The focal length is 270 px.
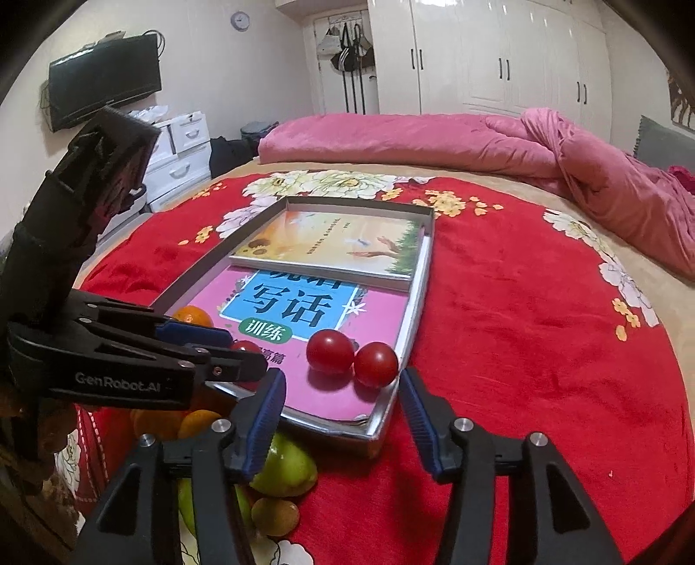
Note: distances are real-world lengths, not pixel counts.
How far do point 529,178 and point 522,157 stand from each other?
6.4 cm

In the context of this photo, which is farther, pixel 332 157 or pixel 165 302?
pixel 332 157

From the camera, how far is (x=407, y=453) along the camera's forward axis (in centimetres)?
13.3

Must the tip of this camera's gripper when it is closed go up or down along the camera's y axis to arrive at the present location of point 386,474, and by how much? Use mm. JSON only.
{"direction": "down", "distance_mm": 59}

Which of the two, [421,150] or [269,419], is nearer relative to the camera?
[269,419]

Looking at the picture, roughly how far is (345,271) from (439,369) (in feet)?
0.412

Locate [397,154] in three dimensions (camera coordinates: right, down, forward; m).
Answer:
(0.138, -0.390, 0.607)

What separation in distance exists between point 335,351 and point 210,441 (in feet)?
0.350

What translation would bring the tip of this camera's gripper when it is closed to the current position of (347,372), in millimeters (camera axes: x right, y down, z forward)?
(1, 11, 51)

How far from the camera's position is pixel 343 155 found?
25.76 inches

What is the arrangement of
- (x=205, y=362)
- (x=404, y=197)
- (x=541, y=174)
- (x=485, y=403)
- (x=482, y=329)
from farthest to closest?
(x=541, y=174) → (x=404, y=197) → (x=482, y=329) → (x=485, y=403) → (x=205, y=362)

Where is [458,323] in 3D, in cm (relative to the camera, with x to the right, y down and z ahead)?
(9.1, 1.5, 20.1)

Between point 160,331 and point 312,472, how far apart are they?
4.92 inches

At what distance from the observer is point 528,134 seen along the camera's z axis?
62.1cm

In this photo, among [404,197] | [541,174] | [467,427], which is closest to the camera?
[467,427]

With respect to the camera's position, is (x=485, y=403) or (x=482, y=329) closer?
(x=485, y=403)

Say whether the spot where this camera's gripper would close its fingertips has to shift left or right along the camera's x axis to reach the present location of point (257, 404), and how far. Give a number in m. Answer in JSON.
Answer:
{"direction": "left", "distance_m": 0.032}

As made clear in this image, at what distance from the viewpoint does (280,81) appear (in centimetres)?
205.6

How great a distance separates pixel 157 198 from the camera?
3.559 feet

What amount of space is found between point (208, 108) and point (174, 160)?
2.791 ft

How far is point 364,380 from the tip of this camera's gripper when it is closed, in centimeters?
3.4

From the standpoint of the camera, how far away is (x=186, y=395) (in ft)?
0.267

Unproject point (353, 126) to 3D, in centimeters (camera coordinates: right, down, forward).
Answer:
(2.7, -54.3, 68.6)

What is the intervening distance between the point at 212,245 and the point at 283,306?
0.182m

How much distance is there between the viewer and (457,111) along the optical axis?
5.987 ft

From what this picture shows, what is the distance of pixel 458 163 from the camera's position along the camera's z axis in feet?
1.872

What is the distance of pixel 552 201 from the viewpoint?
16.90 inches
